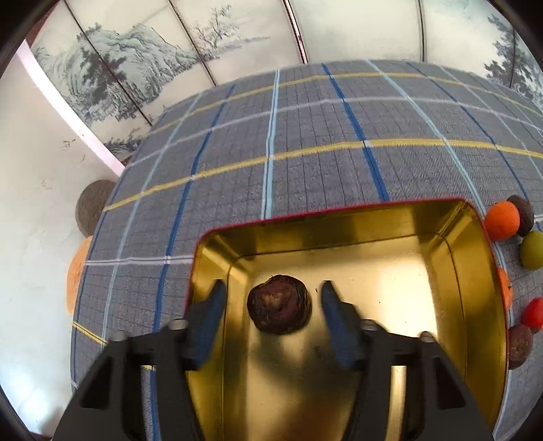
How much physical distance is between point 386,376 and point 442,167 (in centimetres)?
19.9

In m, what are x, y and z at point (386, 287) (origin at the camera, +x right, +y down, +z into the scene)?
(0.076, 0.039, 0.121)

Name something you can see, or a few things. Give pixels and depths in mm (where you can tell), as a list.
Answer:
- dark purple-brown round fruit [279,304]: 111 mm
- grey checked cloth [305,136]: 217 mm
- gold tin tray [343,224]: 115 mm
- brown round cushion [92,207]
- orange fruit [501,221]

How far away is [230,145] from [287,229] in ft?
0.60

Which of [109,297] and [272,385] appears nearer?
[272,385]

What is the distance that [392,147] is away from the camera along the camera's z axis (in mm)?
176

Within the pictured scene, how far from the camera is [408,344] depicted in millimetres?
59

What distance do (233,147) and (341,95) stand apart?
176 mm

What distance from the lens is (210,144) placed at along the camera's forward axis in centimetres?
26.9

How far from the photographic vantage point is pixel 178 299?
0.539ft

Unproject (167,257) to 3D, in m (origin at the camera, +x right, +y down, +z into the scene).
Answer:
(-0.107, 0.028, 0.191)

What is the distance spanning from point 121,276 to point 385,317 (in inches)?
10.70

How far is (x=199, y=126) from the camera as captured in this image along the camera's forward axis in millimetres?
317

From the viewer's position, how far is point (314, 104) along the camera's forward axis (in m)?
0.25

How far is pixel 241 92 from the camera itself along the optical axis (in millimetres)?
347

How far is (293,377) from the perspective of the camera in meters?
0.11

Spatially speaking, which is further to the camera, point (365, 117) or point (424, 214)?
point (365, 117)

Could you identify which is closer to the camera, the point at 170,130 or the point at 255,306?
the point at 255,306
